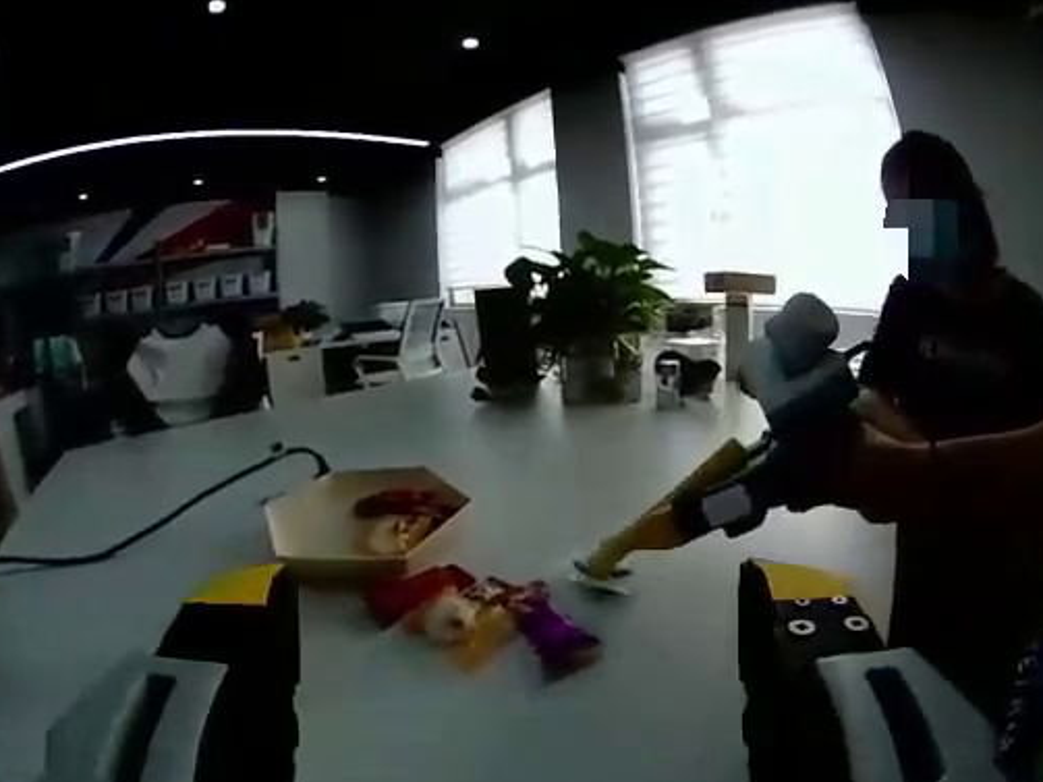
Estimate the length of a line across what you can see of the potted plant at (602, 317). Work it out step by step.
Actual span ~ 30.0 cm
Endpoints: (538, 346), (662, 292)
Span in pixels = sqrt((662 - 538)**2 + (346 - 292)**2) = 135 px
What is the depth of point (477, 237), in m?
3.753
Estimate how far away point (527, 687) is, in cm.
20.9
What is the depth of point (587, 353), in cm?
89.2
